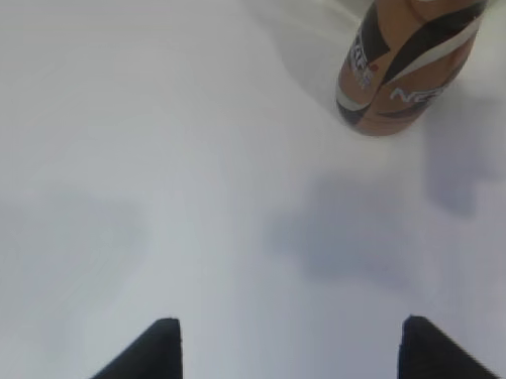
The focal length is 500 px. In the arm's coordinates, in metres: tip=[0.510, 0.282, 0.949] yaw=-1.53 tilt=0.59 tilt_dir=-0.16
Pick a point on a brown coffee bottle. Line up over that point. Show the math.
Brown coffee bottle: at (404, 68)
Where the gripper would land: (246, 339)
Offset right in the image ≈ 0.069 m
Offset up in the image ≈ 0.132 m
Image right, in the arm's axes = (cos(yaw), sin(yaw)) = (cos(-1.53), sin(-1.53)) = (0.041, -0.999)
Image up, in the arm's axes = (-sin(yaw), cos(yaw)) = (0.999, 0.041)
Move = offset right · image right + offset up · image up = 0.069 · (0.041, -0.999) + 0.132 · (0.999, 0.041) = (0.135, -0.064) m
Target = tip + move = (0.510, 0.282) + (0.135, -0.064) = (0.645, 0.218) m
Distance to move = √(0.135² + (-0.064)²) = 0.149 m
Lined up before moving (within 0.02 m)? 0.149 ≥ 0.02, so no
